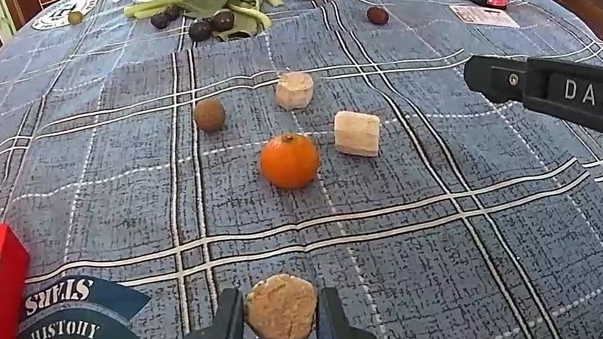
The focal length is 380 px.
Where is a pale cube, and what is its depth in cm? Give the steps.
Location: (356, 132)
Edges: (333, 132), (379, 136)
Size in the image = √((379 - 333)² + (136 - 132)²) = 46 px
Actual size ≈ 2.7 cm
Distance = focal length · actual size / size in the image = 380 · 2.7 / 46 = 22.3 cm
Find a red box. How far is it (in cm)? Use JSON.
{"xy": [7, 285], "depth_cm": 16.5}
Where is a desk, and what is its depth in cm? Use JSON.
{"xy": [495, 243], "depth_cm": 17.9}
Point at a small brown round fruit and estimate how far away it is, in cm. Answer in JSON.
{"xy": [209, 116], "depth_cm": 24.9}
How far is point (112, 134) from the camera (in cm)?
26.9
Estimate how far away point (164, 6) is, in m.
0.42
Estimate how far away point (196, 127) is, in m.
0.27
